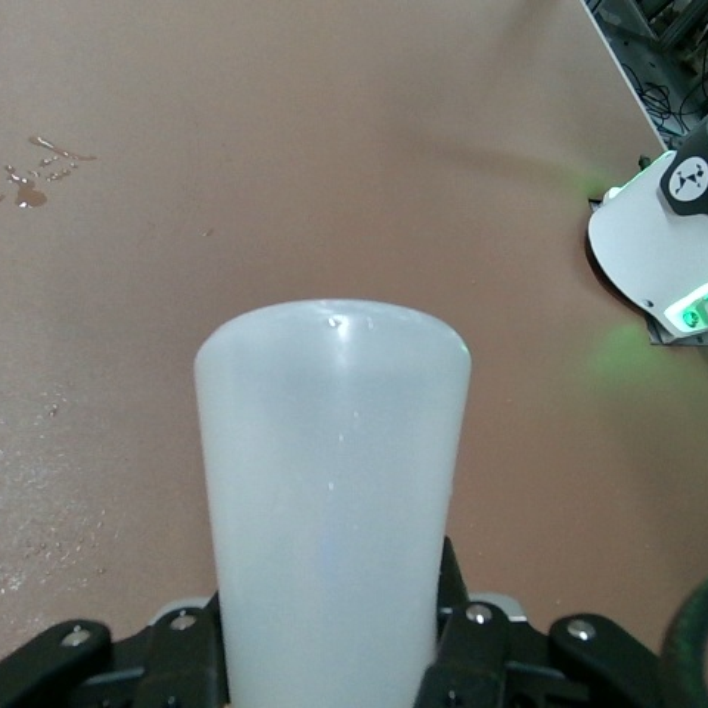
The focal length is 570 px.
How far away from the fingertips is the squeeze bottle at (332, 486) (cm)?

6.0

